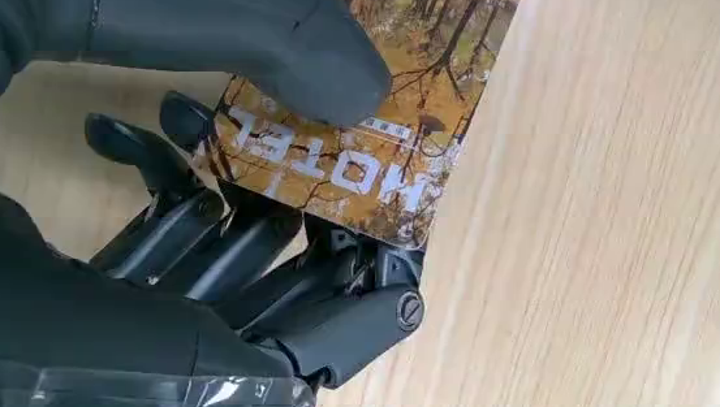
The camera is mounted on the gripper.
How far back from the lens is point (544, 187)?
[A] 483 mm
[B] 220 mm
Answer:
B
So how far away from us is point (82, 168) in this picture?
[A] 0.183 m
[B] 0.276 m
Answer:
A
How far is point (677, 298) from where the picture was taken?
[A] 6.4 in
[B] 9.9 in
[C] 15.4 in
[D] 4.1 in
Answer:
B
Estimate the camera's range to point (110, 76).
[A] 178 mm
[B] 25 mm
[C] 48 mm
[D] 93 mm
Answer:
A
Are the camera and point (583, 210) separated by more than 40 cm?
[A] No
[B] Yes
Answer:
A
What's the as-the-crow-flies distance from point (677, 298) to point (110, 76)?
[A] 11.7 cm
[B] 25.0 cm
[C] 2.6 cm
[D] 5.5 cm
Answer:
B
